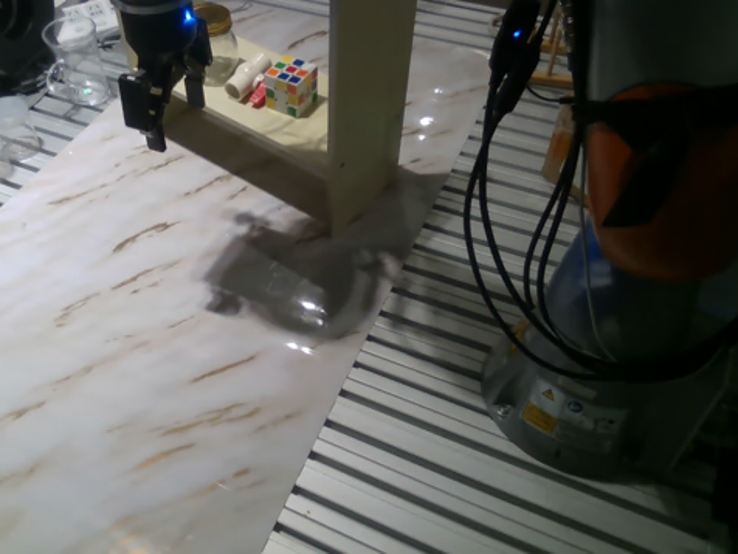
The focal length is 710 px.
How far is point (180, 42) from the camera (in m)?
0.729
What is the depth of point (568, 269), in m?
0.694
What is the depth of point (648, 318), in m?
0.653
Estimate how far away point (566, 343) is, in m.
0.686
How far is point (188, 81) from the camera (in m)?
0.844
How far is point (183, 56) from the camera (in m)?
0.773
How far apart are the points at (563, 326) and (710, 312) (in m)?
0.130
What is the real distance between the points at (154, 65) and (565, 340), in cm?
49.5
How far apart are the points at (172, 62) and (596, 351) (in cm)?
51.8
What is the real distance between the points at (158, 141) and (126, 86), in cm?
8.5
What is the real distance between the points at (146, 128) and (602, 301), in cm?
48.7
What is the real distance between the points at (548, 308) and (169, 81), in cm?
45.4
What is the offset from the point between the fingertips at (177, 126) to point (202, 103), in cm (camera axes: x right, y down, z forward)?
2.8, -3.1, 1.6
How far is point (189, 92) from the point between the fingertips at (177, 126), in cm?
4.7
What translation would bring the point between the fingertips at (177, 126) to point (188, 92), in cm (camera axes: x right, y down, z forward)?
1.1, -4.4, 1.4
